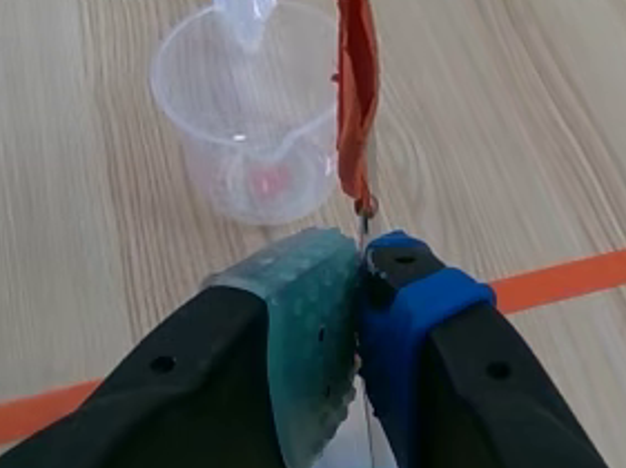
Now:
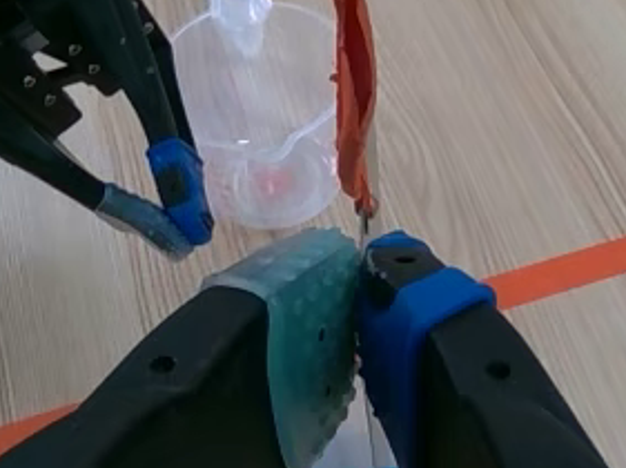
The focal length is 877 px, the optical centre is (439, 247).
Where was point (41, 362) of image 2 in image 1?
[25, 348]
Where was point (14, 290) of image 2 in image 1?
[1, 275]
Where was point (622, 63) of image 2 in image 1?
[620, 78]
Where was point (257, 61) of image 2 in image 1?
[257, 57]
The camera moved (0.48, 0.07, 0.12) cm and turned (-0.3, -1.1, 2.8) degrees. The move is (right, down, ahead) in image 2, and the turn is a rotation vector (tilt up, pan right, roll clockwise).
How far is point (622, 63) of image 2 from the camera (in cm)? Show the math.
In image 1: (620, 78)
Lens distortion: small
With the camera's turn undone = (620, 78) rotated by (0.3, 1.1, -2.8) degrees = (629, 63)
Disparity in x = 629 - 622 = 7 px, too small to triangulate
Estimated depth: about 53.8 cm
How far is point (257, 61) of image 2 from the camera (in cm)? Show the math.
In image 1: (257, 57)
Lens distortion: small
With the camera's turn undone = (257, 57) rotated by (0.3, 1.1, -2.8) degrees = (265, 62)
Disparity in x = 265 - 257 = 8 px, too small to triangulate
Estimated depth: about 45.9 cm
